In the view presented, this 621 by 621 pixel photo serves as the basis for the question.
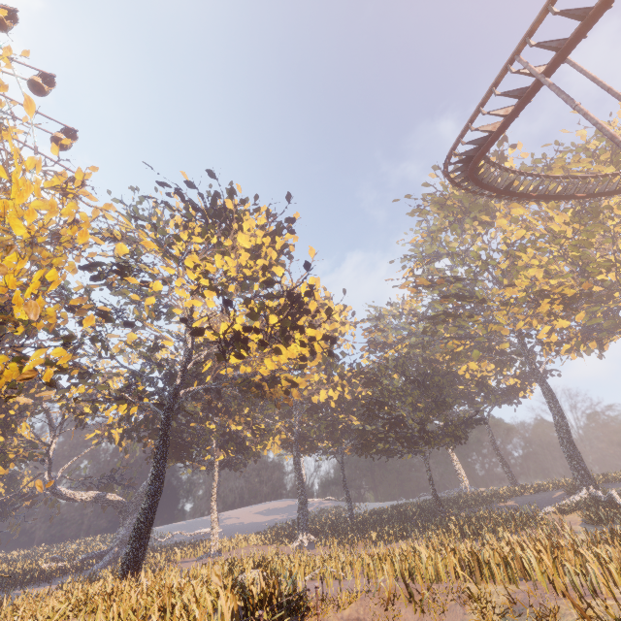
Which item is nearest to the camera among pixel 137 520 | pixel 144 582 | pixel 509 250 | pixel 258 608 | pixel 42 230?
pixel 258 608

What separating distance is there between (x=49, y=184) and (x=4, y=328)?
7119 mm

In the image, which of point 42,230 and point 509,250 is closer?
point 42,230

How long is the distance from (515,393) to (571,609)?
1611 inches

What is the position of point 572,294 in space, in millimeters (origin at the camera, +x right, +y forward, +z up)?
(23669, 28000, 1444)

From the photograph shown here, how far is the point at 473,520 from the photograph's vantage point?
26.3 metres

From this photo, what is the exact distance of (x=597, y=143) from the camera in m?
31.4

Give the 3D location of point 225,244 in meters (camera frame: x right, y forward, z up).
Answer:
(-7.22, 26.41, 5.65)

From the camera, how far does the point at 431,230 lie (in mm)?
42281

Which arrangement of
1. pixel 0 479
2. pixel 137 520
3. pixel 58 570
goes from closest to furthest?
1. pixel 137 520
2. pixel 58 570
3. pixel 0 479

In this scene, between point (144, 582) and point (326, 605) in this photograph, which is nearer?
point (326, 605)

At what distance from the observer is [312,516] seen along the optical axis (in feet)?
171

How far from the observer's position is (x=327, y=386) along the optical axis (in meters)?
42.8

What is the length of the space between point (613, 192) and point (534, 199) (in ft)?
20.5

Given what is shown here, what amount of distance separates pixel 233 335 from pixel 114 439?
3704cm

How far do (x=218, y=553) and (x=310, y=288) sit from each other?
35.3 meters

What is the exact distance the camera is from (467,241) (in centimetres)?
4194

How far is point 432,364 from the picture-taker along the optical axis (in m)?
47.7

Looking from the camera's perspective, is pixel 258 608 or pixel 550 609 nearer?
pixel 550 609

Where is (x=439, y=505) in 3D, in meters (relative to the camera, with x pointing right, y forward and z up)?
(13.55, 32.72, -20.50)

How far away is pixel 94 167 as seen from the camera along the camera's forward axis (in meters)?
9.16

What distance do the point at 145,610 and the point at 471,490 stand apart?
166 feet

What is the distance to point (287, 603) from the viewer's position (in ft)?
34.2
